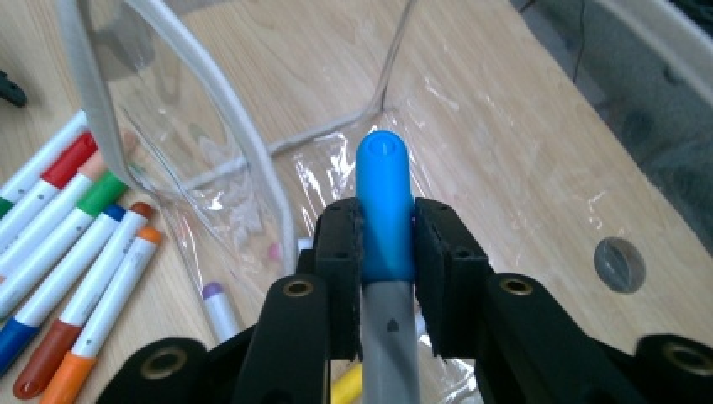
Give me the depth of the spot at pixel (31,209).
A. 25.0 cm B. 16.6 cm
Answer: A
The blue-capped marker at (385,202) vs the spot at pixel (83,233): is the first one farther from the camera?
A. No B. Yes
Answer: A
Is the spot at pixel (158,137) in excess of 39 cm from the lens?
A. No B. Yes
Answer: A
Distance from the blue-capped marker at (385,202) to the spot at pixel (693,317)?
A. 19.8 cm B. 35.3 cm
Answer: B
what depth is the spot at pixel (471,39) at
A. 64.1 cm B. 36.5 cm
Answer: B
